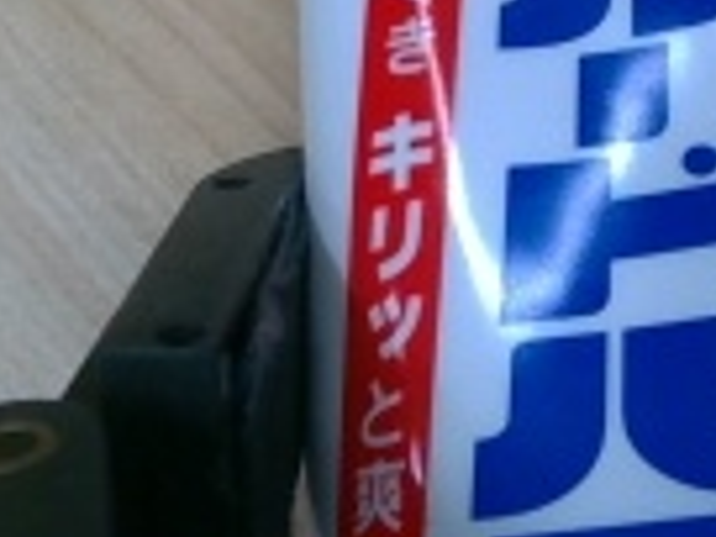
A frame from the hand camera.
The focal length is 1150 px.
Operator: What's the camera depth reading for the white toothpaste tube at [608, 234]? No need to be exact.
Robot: 8 cm
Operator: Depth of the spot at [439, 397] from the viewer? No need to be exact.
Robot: 8 cm
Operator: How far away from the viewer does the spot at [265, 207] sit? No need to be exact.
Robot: 8 cm
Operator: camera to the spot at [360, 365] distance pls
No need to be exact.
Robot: 8 cm
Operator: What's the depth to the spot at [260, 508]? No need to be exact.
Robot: 7 cm
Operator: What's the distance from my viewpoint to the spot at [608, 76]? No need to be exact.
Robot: 8 cm
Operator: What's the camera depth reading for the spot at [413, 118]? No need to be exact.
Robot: 8 cm
